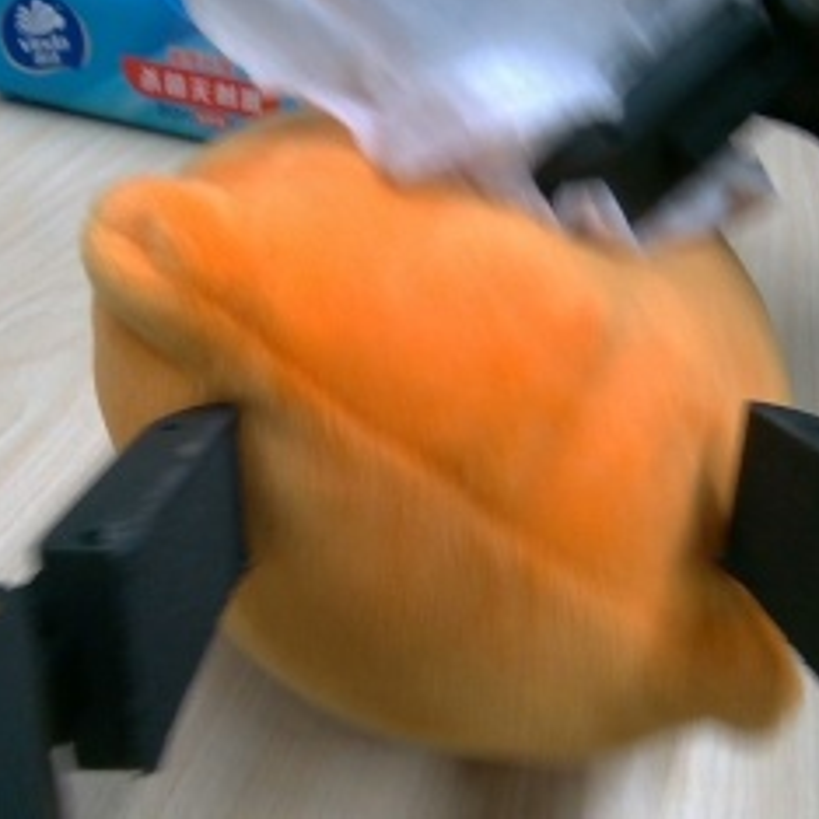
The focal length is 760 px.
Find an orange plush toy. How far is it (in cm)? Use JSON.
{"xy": [488, 376], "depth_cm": 10.0}
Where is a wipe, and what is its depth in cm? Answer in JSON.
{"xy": [460, 68], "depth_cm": 10.7}
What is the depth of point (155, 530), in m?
0.067
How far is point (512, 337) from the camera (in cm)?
10.1
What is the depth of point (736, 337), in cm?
12.1
